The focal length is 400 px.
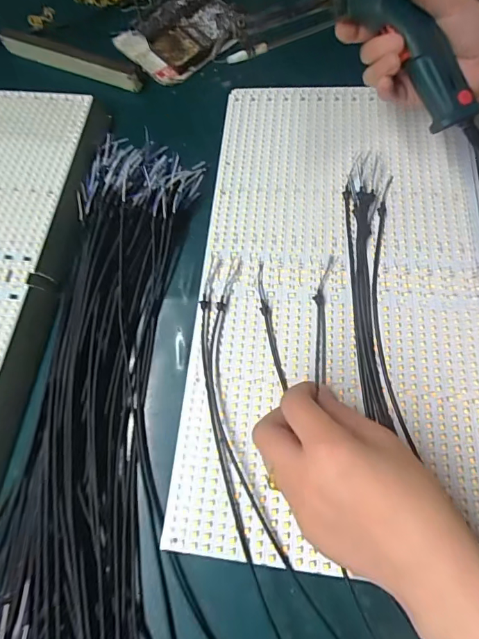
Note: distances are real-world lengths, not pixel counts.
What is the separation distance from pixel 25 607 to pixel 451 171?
0.48 meters

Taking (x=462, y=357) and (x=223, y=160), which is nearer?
(x=462, y=357)

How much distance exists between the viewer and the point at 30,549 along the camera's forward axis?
32.3cm

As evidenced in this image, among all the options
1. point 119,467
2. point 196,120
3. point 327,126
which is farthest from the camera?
point 196,120

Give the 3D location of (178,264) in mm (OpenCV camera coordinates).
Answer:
(-59, -56, 388)

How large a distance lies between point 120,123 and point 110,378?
0.29 meters

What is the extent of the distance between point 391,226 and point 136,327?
0.816 ft

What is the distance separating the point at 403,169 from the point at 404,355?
17.7 cm

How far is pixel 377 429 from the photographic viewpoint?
26.3 cm

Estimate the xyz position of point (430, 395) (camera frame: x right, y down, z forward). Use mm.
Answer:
(145, 54, 312)

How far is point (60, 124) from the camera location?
0.40 metres

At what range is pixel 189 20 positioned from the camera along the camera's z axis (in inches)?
17.78

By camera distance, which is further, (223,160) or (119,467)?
(223,160)

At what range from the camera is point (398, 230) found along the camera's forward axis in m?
0.35

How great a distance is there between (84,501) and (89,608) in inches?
2.51

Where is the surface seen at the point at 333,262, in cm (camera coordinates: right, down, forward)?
(8.3, -5.2, 34.7)

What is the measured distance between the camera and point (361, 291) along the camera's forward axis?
1.105 feet

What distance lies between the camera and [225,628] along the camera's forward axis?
12.37 inches

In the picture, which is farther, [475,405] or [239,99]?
[239,99]

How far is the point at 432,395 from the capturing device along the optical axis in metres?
0.31

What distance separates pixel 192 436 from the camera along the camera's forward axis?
32.6 centimetres

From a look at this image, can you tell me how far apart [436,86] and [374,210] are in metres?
0.11

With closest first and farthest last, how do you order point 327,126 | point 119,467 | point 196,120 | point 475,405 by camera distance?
point 475,405 < point 119,467 < point 327,126 < point 196,120
